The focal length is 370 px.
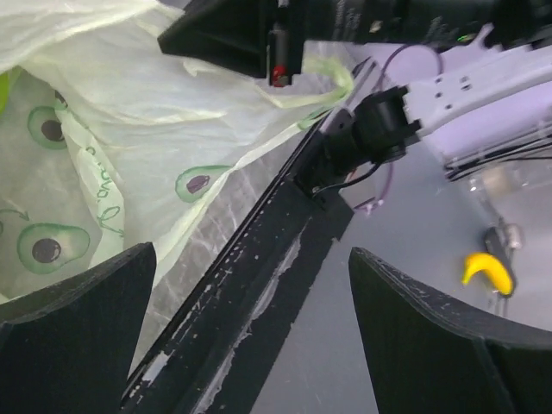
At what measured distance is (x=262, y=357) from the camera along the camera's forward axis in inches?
16.27

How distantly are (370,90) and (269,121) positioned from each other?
46.5 cm

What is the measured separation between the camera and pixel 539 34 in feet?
0.747

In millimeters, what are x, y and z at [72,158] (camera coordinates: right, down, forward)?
(-191, -46, 342)

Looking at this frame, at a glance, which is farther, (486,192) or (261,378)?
(486,192)

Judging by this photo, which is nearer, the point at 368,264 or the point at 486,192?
the point at 368,264

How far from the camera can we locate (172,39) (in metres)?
0.254

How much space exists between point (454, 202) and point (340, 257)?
39.1 centimetres

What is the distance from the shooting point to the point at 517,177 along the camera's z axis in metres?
0.817

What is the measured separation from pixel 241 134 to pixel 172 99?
0.062 metres

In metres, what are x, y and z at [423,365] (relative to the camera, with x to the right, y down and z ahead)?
(0.031, 0.034, 0.080)

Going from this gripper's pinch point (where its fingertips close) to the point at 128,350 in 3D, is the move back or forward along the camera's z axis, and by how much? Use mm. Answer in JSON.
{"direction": "back", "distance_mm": 29}

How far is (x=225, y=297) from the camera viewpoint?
16.14 inches

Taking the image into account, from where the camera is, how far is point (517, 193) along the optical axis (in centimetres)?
85.6

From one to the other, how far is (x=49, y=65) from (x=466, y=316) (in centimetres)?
32.2

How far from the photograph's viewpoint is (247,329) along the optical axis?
412 mm

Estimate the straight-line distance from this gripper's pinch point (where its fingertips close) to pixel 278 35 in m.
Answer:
0.139

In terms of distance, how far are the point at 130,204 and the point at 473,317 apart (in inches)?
13.04

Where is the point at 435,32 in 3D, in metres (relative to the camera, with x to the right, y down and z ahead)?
(0.094, -0.103, 0.222)

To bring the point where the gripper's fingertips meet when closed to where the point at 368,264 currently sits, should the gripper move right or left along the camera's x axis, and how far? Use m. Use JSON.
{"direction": "right", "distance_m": 0.040}

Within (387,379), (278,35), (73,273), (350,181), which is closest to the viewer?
(387,379)

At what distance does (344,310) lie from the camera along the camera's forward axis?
20.09 inches

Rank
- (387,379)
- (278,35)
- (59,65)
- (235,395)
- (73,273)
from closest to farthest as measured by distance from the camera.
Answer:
(387,379)
(278,35)
(59,65)
(73,273)
(235,395)

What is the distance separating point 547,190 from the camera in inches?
32.55

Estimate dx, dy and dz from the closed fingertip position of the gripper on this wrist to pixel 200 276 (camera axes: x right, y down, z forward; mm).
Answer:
(-72, 57, 253)

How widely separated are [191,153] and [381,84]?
1.746 feet
